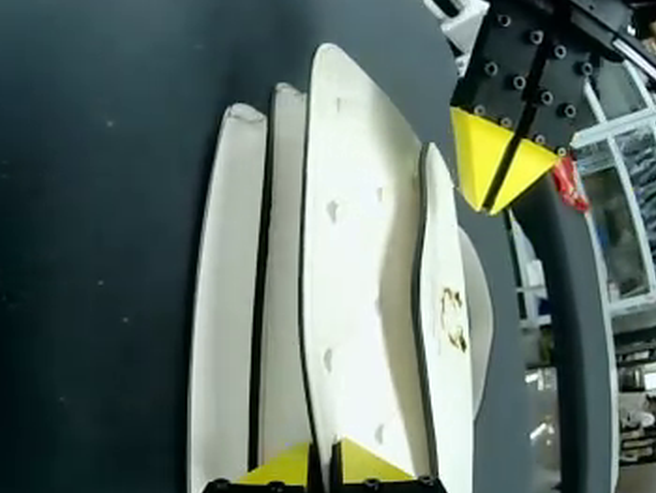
**Question:** Out of the spot at [508, 454] and the white bag located at [357, 261], which is closer in?
**Answer:** white bag located at [357, 261]

**Question:** Estimate depth: the spot at [460, 49]. Use inches. Digits only.
**Answer:** 128.5

**Question:** Taking the spot at [158, 74] as the reference, how far behind it is the spot at [512, 295] in depth (inches)? Digits only.
**Answer:** 10.3

